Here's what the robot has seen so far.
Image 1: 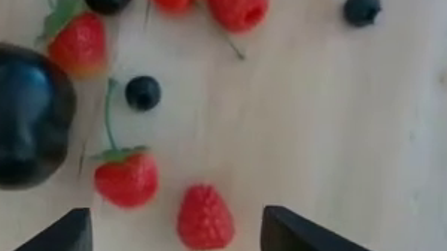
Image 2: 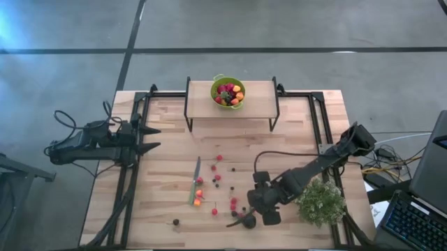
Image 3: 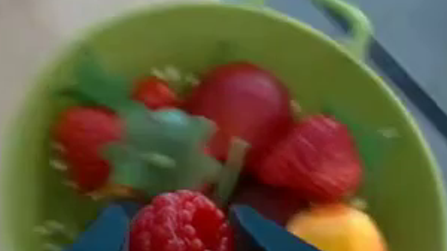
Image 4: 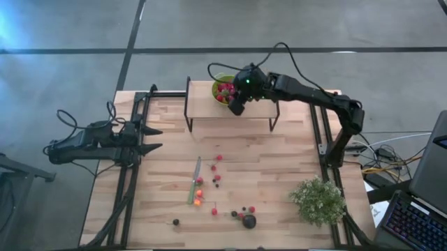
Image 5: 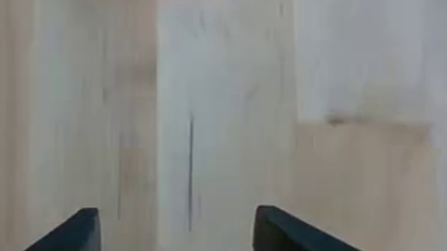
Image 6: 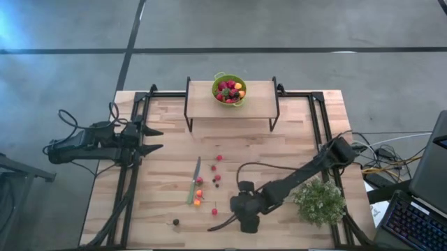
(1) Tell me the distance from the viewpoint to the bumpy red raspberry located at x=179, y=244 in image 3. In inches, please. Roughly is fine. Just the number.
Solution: 4
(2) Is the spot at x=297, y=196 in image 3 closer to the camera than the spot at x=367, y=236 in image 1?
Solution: Yes.
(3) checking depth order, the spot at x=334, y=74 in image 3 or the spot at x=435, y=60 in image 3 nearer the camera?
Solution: spot at x=334, y=74 in image 3
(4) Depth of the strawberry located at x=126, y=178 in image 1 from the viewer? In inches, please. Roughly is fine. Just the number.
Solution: 8
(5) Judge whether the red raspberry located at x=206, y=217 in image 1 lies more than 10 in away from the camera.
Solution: No.
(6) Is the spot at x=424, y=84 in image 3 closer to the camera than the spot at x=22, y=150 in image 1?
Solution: No.
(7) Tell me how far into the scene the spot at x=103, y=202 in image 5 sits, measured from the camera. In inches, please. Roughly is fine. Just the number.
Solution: 6
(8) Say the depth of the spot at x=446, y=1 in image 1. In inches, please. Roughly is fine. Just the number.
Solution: 9
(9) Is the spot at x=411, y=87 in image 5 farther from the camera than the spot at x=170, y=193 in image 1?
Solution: No.
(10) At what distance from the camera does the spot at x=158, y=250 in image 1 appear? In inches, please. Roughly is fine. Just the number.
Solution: 8
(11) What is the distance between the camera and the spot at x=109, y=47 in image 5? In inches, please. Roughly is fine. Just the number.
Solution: 6
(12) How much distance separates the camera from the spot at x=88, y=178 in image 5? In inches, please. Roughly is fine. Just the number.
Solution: 6
